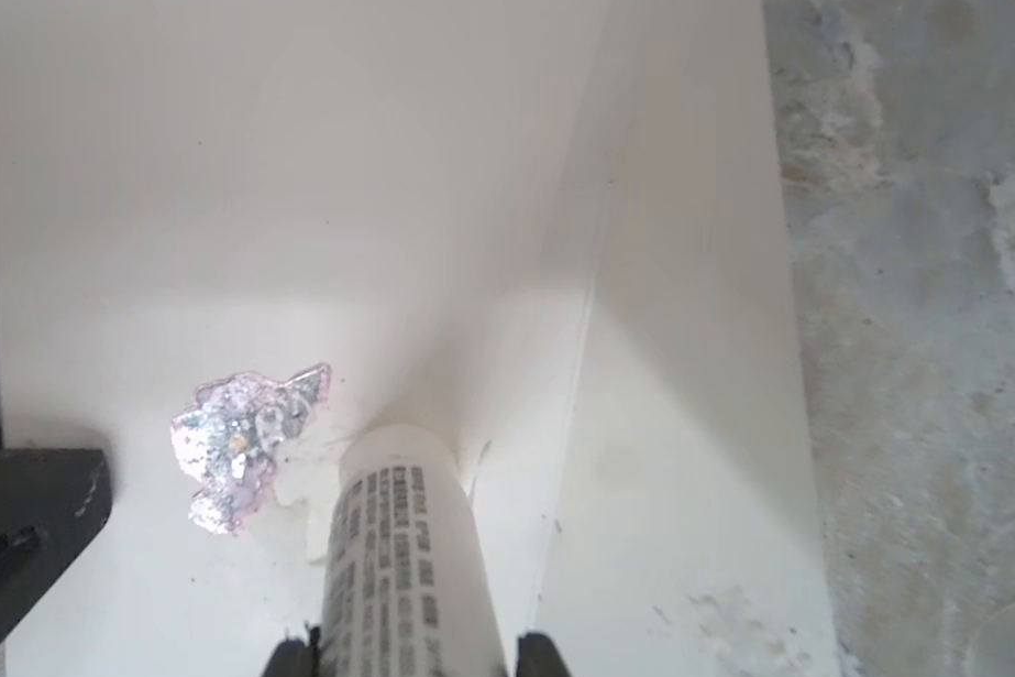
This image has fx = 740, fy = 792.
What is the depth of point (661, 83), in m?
0.133
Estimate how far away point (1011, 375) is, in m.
0.145
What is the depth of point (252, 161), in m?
0.137
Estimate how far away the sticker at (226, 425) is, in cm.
14.5
